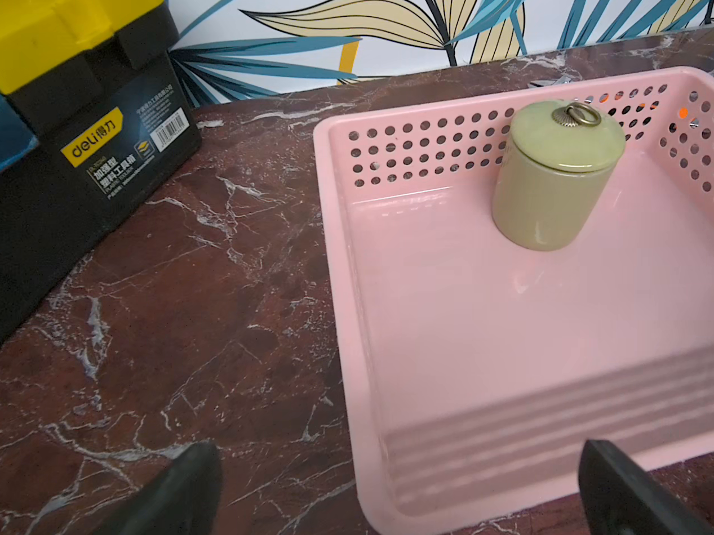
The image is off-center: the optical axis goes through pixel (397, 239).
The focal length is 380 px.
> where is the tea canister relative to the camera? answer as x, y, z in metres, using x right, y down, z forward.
0.113, -0.060, 0.255
